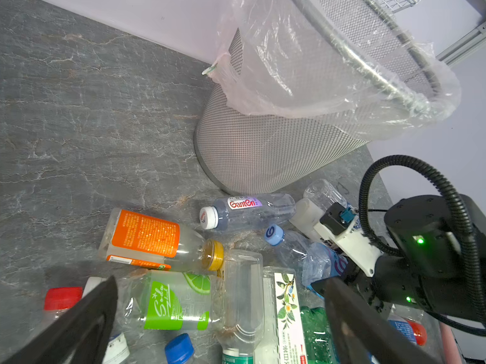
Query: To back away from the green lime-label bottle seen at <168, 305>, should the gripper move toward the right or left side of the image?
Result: right
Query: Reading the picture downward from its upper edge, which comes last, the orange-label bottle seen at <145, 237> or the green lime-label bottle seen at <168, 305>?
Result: the green lime-label bottle
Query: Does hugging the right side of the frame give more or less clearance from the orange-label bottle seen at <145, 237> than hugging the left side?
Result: more
